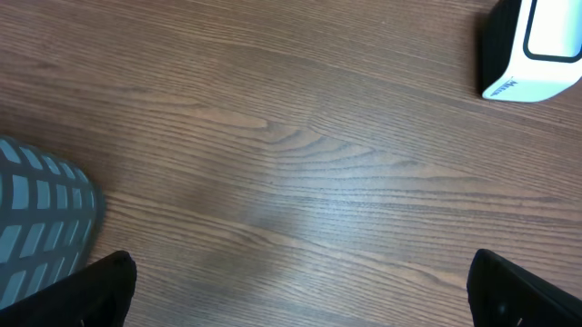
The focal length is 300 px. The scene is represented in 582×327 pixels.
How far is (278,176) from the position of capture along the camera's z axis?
34.3 cm

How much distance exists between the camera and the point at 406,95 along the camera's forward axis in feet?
1.22

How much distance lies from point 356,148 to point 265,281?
184 millimetres

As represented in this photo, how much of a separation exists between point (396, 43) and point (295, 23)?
0.13 metres

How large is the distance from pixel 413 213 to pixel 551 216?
17.8cm

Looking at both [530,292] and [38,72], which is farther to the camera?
[38,72]

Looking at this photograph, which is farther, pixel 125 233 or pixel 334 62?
pixel 334 62

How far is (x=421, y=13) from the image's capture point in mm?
391

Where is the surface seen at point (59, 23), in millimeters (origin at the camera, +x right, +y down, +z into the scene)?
(-281, -170, 352)

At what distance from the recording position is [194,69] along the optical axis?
0.35m

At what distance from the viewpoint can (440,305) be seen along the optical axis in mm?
335

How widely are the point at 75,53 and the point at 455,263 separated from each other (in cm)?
51.3

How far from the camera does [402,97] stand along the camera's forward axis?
1.215 ft

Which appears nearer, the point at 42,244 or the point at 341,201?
the point at 42,244

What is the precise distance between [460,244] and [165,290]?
1.115 feet

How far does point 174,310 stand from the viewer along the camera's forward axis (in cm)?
31.3

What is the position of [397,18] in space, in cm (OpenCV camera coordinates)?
(13.9, -19.3, 38.7)

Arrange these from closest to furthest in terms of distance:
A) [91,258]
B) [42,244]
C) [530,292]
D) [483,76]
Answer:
[530,292] → [42,244] → [91,258] → [483,76]

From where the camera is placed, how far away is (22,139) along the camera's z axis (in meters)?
0.33

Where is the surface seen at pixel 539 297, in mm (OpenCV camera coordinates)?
(56, 30, 66)

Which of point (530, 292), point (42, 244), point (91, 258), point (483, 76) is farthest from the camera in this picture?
point (483, 76)

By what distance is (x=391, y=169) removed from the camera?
0.35 metres

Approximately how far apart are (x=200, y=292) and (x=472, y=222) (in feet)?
1.07
